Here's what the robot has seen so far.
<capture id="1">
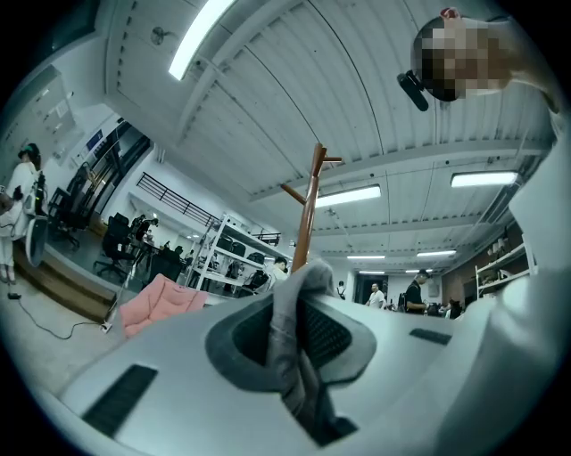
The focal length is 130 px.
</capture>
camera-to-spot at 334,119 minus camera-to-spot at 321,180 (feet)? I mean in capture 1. -2.1
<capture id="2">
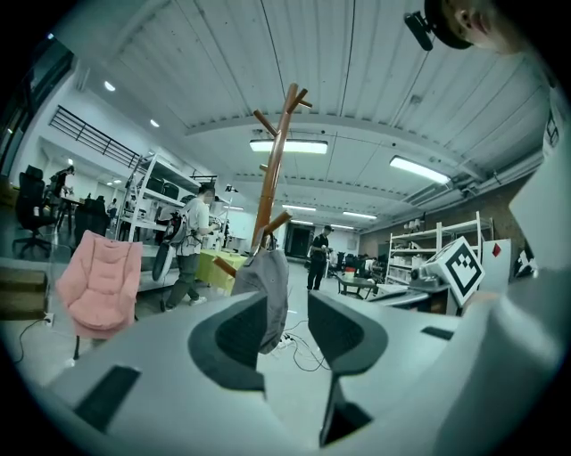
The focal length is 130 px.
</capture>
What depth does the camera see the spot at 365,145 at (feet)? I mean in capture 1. 4.4
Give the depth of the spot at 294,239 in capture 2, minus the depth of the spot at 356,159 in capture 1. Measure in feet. 11.6
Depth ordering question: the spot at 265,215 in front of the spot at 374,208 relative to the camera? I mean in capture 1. no
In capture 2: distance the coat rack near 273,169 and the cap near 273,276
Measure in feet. 0.8
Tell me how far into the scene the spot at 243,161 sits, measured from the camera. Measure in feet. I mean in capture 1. 6.7
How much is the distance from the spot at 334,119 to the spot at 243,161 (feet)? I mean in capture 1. 4.9
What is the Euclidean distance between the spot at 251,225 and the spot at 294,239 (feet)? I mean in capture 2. 5.5
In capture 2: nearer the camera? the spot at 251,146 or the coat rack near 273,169 coat rack near 273,169
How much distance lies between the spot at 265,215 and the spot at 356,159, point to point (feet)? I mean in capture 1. 7.7
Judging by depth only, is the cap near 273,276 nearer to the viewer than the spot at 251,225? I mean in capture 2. yes
